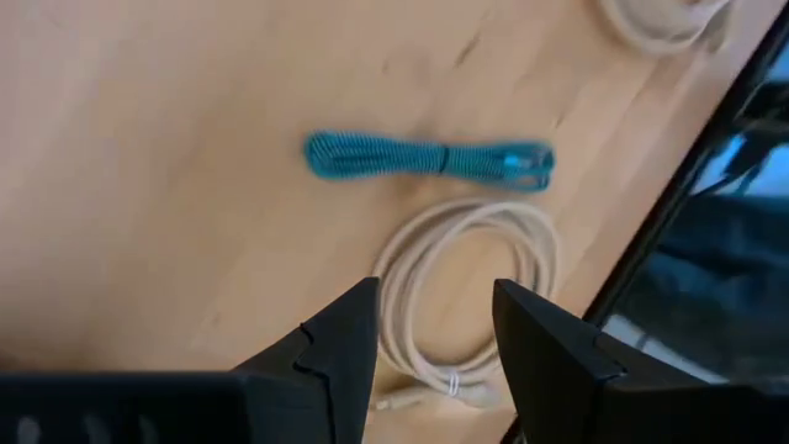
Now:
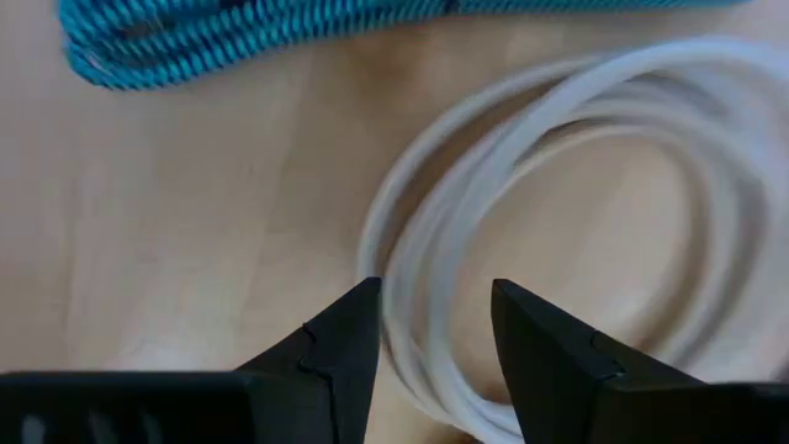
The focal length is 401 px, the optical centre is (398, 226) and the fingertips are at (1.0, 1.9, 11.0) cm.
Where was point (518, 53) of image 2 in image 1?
[456, 192]
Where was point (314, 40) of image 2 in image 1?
[389, 175]
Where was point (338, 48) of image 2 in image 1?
[393, 179]
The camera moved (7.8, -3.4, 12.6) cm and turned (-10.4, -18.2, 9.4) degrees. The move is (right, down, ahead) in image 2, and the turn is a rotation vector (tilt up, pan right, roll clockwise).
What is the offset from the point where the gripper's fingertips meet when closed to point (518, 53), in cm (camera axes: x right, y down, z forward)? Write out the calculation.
In image 1: (456, 192)
Lens distortion: small
With the camera's turn undone = (456, 192) rotated by (10.4, 18.2, -9.4) degrees = (588, 87)
Parallax in x = 588 − 518 = 70 px
Pixels from centre = 588 − 398 = 190 px
Depth = (focal length × move right − pixels from centre × move ahead) / parallax = (401 × 7.8 − 190 × 12.6) / 70 = (3127.8 − 2394) / 70 = 733.8 / 70 = 10.5 cm
Right of the camera = (x − centre x) × depth / focal length = (518 − 398) × 10.5 / 401 = 3.1 cm
Down from the camera = (y − centre y) × depth / focal length = (53 − 226) × 10.5 / 401 = -4.5 cm
From the fingertips = (right, down, depth) − fingertips = (3.1, -4.5, 10.5) − (1.0, 1.9, 11.0) = (2.1, -6.4, -0.5) cm
Between the fingers? no
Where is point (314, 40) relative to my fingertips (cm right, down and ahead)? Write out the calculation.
In image 1: (389, 175)
Lens distortion: small
With the camera's turn undone = (389, 175) rotated by (10.4, 18.2, -9.4) degrees = (507, 86)
Parallax in x = 507 − 314 = 193 px
Pixels from centre = 507 − 398 = 109 px
Depth = (focal length × move right − pixels from centre × move ahead) / parallax = (401 × 7.8 − 109 × 12.6) / 193 = (3127.8 − 1373.4) / 193 = 1754.4 / 193 = 9.1 cm
Right of the camera = (x − centre x) × depth / focal length = (314 − 398) × 9.1 / 401 = -1.9 cm
Down from the camera = (y − centre y) × depth / focal length = (40 − 226) × 9.1 / 401 = -4.2 cm
From the fingertips = (right, down, depth) − fingertips = (-1.9, -4.2, 9.1) − (1.0, 1.9, 11.0) = (-2.9, -6.1, -1.9) cm
Between the fingers? no
